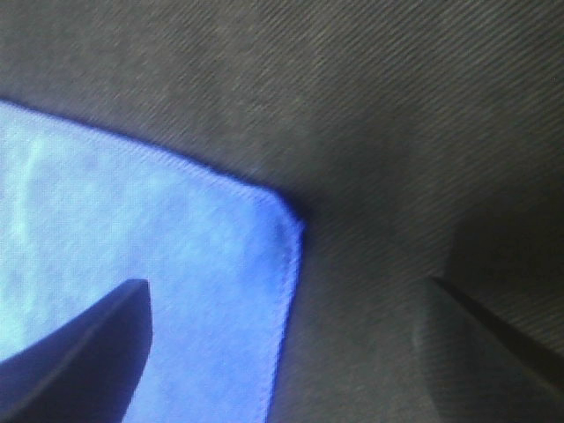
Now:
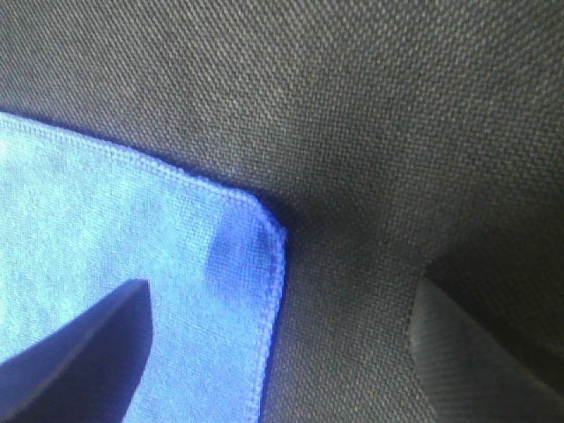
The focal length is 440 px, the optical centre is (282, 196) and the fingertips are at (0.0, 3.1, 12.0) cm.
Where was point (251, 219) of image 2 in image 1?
[270, 214]
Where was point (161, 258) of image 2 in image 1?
[185, 250]
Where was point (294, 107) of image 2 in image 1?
[311, 114]
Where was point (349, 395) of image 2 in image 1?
[353, 375]
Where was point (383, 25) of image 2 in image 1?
[392, 44]
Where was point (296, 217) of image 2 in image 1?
[312, 211]
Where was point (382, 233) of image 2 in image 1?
[389, 226]
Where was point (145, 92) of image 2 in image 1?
[175, 99]
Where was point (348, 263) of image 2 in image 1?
[358, 253]
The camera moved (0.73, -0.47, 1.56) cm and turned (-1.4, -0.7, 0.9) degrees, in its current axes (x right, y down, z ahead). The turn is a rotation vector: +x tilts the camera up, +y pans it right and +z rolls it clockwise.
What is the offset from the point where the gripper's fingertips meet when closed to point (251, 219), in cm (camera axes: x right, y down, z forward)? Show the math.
Match in image 1: (270, 214)
Lens distortion: small
With the camera's turn undone = (270, 214) rotated by (1.4, 0.7, -0.9) degrees = (276, 203)
Disparity in x = 276 − 251 = 25 px
Pixels from centre = 276 − 282 = -6 px
Depth = (focal length × move right − pixels from centre × move ahead) / disparity = (440 × 0.73 − (-6) × 1.56) / 25 = (321.2 − (-9.36)) / 25 = 330.56 / 25 = 13.2 cm
Right of the camera = (x − centre x) × depth / focal length = (251 − 282) × 13.2 / 440 = -0.9 cm
Down from the camera = (y − centre y) × depth / focal length = (219 − 196) × 13.2 / 440 = 0.7 cm
Offset = (right, down, depth) − fingertips = (-0.9, 0.7, 13.2) − (0.0, 3.1, 12.0) = (-0.9, -2.4, 1.2) cm
Between the fingers? no
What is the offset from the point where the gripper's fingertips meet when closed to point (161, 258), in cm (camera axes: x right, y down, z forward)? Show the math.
Match in image 1: (185, 250)
Lens distortion: small
With the camera's turn undone = (185, 250) rotated by (1.4, 0.7, -0.9) degrees = (192, 240)
Disparity in x = 192 − 161 = 31 px
Pixels from centre = 192 − 282 = -90 px
Depth = (focal length × move right − pixels from centre × move ahead) / disparity = (440 × 0.73 − (-90) × 1.56) / 31 = (321.2 − (-140.4)) / 31 = 461.6 / 31 = 14.9 cm
Right of the camera = (x − centre x) × depth / focal length = (161 − 282) × 14.9 / 440 = -4.1 cm
Down from the camera = (y − centre y) × depth / focal length = (258 − 196) × 14.9 / 440 = 2.1 cm
Offset = (right, down, depth) − fingertips = (-4.1, 2.1, 14.9) − (0.0, 3.1, 12.0) = (-4.1, -1.0, 2.9) cm
Between the fingers? no
